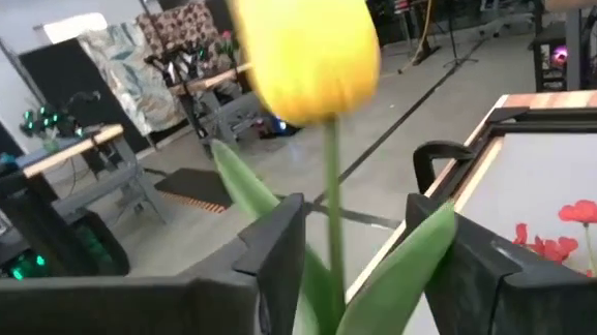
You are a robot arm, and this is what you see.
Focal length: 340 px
Query: How much space is there between your fingertips and the stem near (x=592, y=255)?
Result: ~34.7 centimeters
Query: how much do we shift the wrist sideways to center the fingers on the long leaf near (x=403, y=267)
Result: right: 0.8 centimeters
